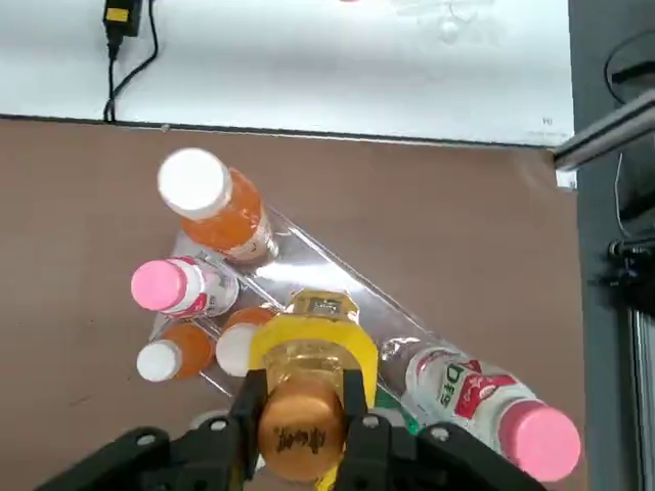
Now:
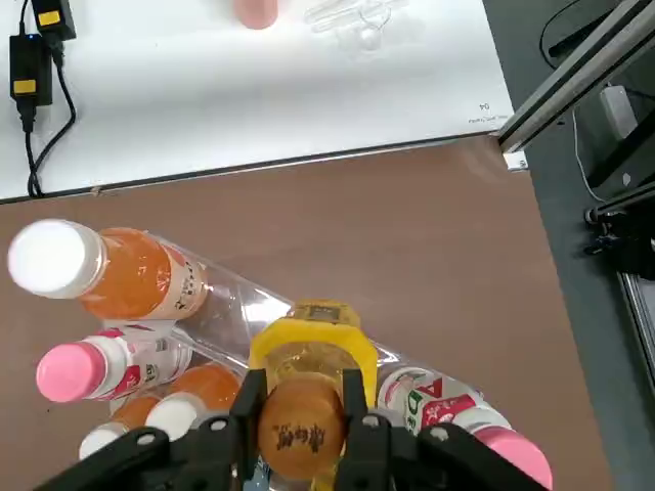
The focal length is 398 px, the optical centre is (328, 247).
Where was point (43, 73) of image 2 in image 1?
[136, 5]
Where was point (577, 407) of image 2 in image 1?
[572, 420]
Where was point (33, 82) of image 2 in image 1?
[126, 12]
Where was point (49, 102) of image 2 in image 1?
[136, 34]
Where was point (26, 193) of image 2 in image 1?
[101, 117]
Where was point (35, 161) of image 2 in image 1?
[114, 88]
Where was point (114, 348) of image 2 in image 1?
[192, 273]
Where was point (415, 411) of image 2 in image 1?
[454, 380]
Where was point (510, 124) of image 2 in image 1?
[567, 145]
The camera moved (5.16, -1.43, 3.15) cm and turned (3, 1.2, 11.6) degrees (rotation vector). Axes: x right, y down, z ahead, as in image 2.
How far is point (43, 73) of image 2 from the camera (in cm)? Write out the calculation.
Match in image 1: (136, 5)
Lens distortion: small
Corrected for the turn = (136, 5) rotated by (-3, -1.2, -11.6) degrees = (89, 73)
Shift in x = 89 - 43 = 46 px
Pixels from centre = 89 - 328 = -239 px
Depth = (focal length * move right - pixels from centre * move ahead) / shift = (398 * 5.16 - (-239) * 3.15) / 46 = (2053.68 - (-752.85)) / 46 = 2806.53 / 46 = 61.0 cm
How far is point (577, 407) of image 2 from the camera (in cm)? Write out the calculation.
Match in image 1: (572, 420)
Lens distortion: small
Corrected for the turn = (572, 420) rotated by (-3, -1.2, -11.6) degrees = (598, 390)
Shift in x = 598 - 577 = 21 px
Pixels from centre = 598 - 328 = 270 px
Depth = (focal length * move right - pixels from centre * move ahead) / shift = (398 * 5.16 - 270 * 3.15) / 21 = (2053.68 - 850.5) / 21 = 1203.18 / 21 = 57.3 cm
